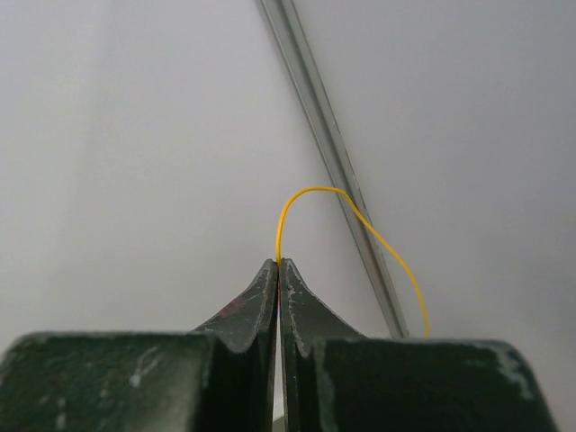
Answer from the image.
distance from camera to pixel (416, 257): 19.6 in
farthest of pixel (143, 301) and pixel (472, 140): Pixel (143, 301)
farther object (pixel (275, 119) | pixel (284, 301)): Pixel (275, 119)
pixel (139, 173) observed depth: 18.6 in
